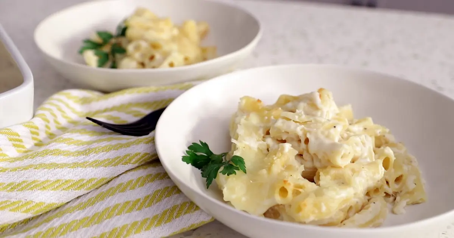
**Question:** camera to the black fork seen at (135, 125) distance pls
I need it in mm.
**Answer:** About 536 millimeters from the camera.

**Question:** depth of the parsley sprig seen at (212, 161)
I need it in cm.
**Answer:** The depth is 48.1 centimeters.

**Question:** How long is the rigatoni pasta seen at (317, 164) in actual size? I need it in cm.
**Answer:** around 13.2 centimeters

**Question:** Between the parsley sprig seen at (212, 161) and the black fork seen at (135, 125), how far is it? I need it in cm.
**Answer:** About 8.6 centimeters, straight-line.

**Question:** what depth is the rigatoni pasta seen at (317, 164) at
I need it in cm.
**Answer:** Roughly 46.4 centimeters.

